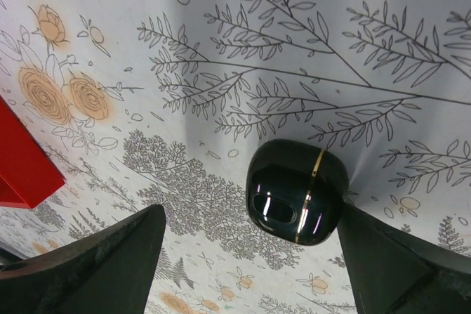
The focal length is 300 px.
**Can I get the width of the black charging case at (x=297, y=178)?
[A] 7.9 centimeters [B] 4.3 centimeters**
B

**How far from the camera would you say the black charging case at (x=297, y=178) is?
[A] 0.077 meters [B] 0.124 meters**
B

